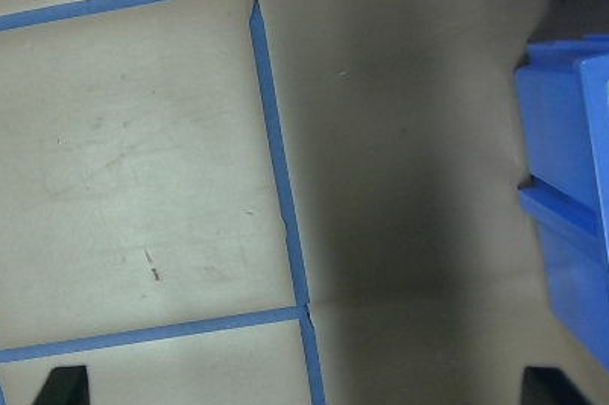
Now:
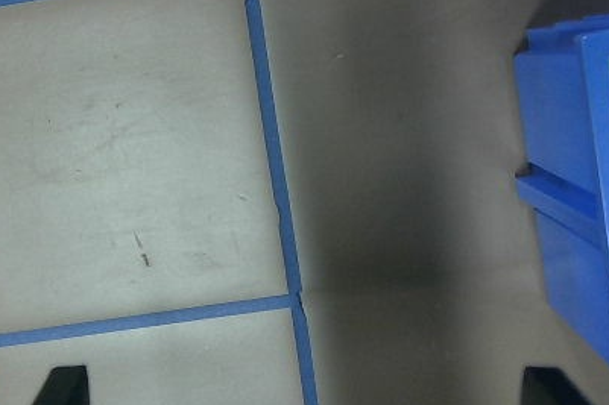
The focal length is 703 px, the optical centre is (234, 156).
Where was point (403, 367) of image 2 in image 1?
[409, 375]
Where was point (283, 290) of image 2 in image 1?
[291, 302]
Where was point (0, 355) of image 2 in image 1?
[15, 369]
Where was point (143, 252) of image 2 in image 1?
[153, 267]
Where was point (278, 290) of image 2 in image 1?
[286, 302]
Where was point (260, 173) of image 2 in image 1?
[267, 189]
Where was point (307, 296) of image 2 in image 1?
[315, 307]
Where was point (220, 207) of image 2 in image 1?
[228, 222]
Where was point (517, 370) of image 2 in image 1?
[518, 373]
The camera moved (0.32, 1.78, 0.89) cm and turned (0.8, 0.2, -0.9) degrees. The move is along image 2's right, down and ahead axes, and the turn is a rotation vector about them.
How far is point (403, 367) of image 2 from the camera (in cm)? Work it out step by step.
In image 1: (409, 375)
Lens distortion: small
With the camera's turn undone = (409, 375) rotated by (-0.8, -0.2, 0.9) degrees = (404, 388)
Parallax in y = 388 - 367 = 21 px
Pixels from centre = 388 - 156 = 232 px
Depth = (focal length * move down - pixels from centre * move ahead) / parallax = (703 * 1.78 - 232 * 0.89) / 21 = (1251.34 - 206.48) / 21 = 1044.86 / 21 = 49.8 cm
